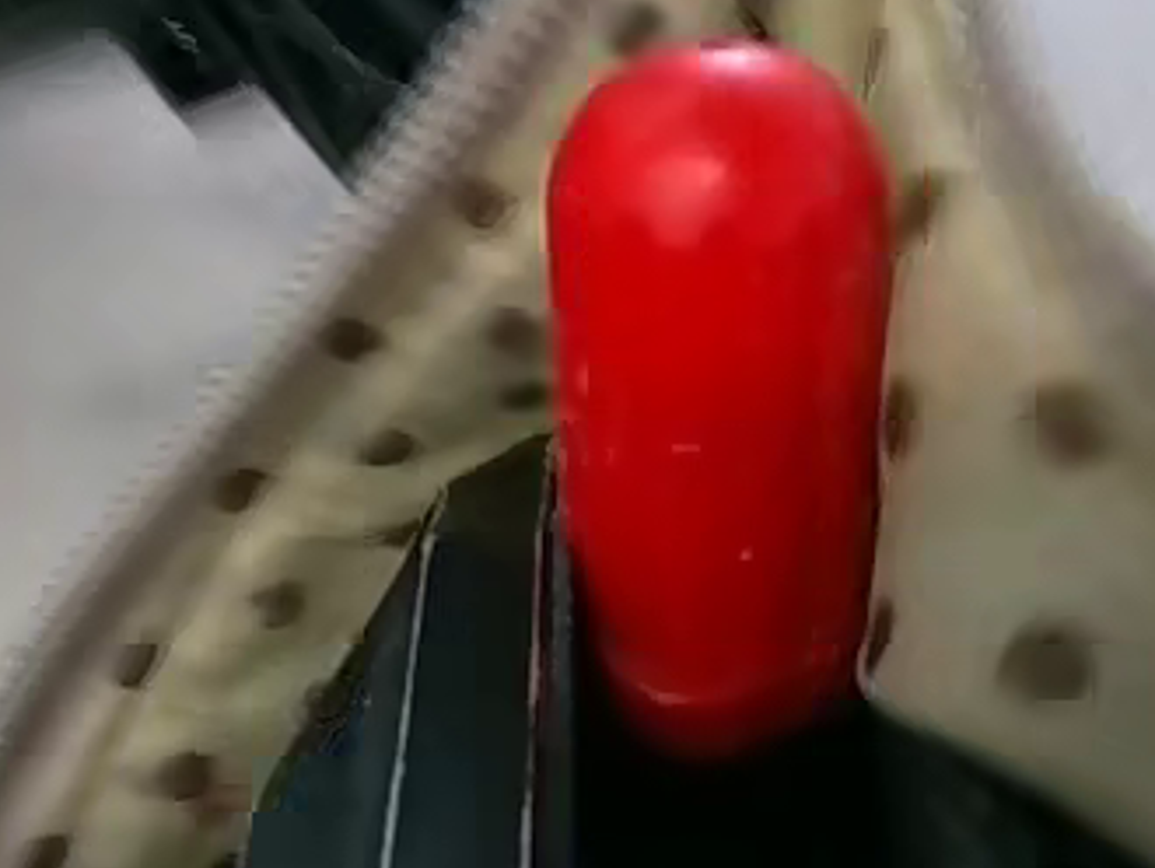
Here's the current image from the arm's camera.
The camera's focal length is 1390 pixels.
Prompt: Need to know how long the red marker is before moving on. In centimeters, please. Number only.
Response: 3.6

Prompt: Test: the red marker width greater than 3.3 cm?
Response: No.

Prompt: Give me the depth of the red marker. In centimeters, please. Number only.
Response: 6.2

